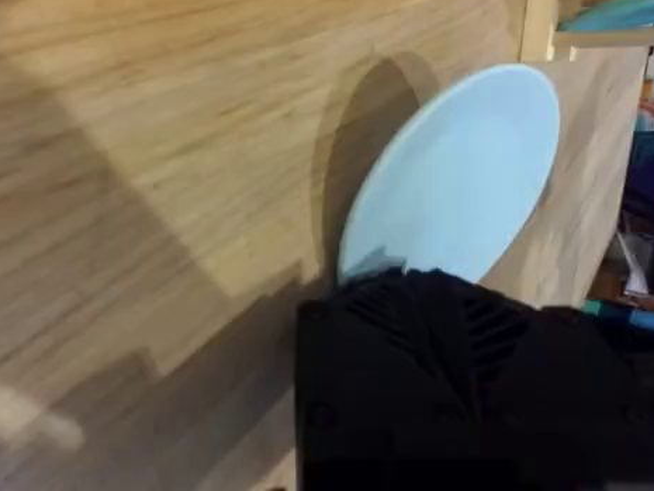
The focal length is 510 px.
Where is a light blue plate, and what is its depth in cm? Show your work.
Location: (449, 194)
Edge pixels: (403, 266), (530, 68)
Span in the image = √((530 - 403)² + (266 - 68)²) = 235 px
Real span ≈ 8.2 cm
Depth = focal length × real span / span in the image = 510 × 8.2 / 235 = 17.8 cm
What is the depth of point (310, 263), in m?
0.171
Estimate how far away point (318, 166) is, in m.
0.167
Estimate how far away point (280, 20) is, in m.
0.139
